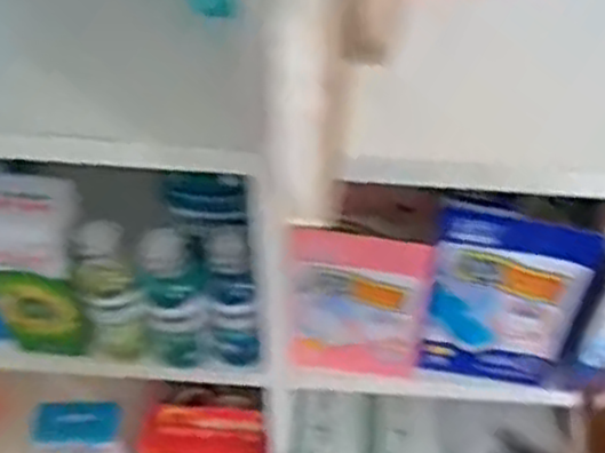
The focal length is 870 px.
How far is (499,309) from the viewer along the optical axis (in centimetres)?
56.8

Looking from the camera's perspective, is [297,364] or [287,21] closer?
[287,21]

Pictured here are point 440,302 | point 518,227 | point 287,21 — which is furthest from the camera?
point 440,302

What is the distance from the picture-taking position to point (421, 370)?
61.4 centimetres

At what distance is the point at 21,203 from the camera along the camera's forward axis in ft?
1.869

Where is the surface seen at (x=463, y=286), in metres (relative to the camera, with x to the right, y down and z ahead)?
(0.105, 0.039, 0.561)

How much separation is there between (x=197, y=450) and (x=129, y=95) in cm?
33.6

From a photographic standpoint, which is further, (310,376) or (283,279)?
(310,376)

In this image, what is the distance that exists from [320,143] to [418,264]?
6.62 inches

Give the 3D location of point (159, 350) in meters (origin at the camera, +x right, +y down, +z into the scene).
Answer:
(-0.101, 0.089, 0.622)

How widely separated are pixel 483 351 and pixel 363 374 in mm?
87

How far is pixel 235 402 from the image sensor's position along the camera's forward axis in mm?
754

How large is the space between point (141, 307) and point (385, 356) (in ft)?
0.561

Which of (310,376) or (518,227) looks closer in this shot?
(518,227)

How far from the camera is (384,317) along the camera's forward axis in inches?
22.79

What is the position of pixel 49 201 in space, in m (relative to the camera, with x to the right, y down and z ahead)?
(-0.160, -0.015, 0.569)

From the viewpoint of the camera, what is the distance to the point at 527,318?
567mm

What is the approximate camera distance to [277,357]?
2.005ft

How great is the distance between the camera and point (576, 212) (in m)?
0.526

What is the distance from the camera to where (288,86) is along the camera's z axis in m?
0.371

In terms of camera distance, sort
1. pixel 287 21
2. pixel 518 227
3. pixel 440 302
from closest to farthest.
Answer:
pixel 287 21, pixel 518 227, pixel 440 302

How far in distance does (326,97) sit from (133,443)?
0.477m

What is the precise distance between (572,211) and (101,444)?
46.0 centimetres
